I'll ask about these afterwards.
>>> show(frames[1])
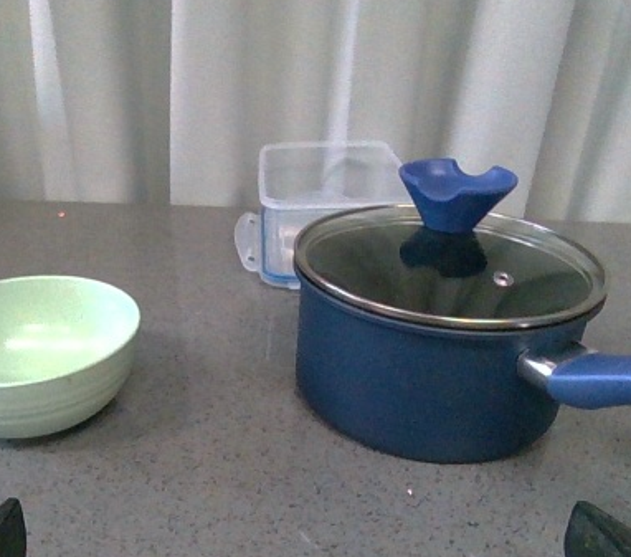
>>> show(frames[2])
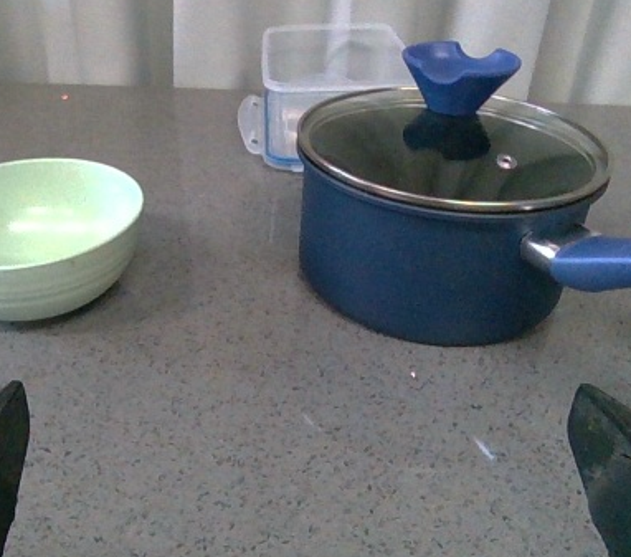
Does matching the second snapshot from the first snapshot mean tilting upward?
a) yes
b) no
b
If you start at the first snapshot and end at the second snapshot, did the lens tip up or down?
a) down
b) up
a
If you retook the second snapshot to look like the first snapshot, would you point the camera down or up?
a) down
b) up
b
